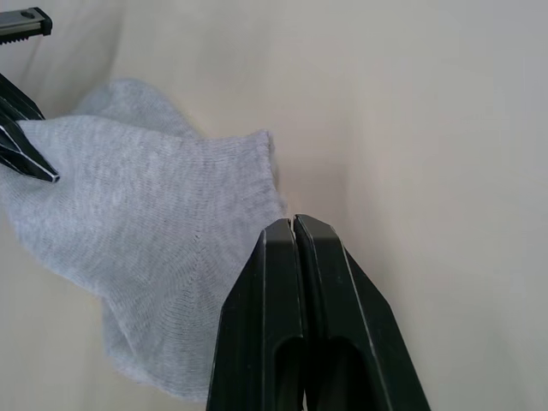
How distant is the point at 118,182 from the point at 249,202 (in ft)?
0.211

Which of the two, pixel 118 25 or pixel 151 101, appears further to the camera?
pixel 118 25

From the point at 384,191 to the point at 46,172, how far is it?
0.491 feet

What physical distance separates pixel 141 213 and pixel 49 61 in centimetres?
25.4

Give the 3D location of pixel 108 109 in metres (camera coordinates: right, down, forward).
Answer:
(-0.095, -0.054, 0.190)

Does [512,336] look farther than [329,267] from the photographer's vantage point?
Yes

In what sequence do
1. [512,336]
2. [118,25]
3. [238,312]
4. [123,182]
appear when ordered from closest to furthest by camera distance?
[238,312] → [512,336] → [123,182] → [118,25]

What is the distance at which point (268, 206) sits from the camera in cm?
11.9

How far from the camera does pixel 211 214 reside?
0.125m

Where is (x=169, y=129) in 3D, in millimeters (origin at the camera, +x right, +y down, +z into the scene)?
(-51, -35, 161)

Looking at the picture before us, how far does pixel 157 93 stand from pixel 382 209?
138 mm

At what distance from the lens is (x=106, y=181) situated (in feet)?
0.481

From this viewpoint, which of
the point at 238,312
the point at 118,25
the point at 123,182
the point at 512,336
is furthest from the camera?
the point at 118,25

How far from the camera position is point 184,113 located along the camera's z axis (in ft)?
0.563

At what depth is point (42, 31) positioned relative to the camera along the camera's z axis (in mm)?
190

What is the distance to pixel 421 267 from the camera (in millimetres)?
111

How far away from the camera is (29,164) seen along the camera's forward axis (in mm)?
152

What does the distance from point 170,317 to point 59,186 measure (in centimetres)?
8.9

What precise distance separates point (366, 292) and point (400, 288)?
0.178 ft

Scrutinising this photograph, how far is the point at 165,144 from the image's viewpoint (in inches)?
5.80

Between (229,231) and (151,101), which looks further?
(151,101)

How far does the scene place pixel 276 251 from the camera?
0.070 meters

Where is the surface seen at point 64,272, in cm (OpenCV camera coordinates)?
(-9.4, 3.1, 14.9)
